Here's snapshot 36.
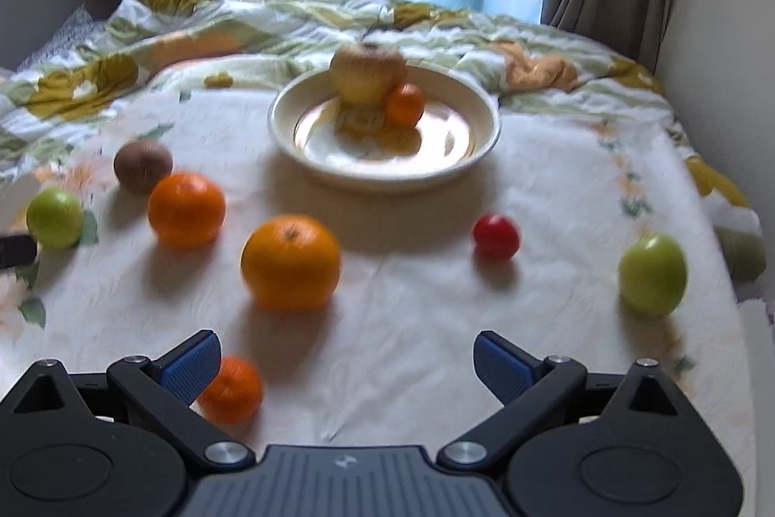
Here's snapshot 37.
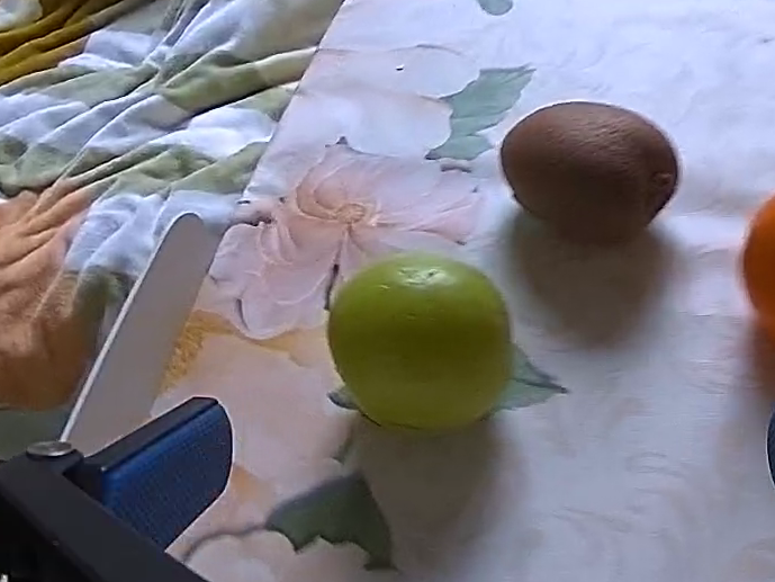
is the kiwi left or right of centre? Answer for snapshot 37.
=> right
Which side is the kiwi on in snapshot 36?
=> left
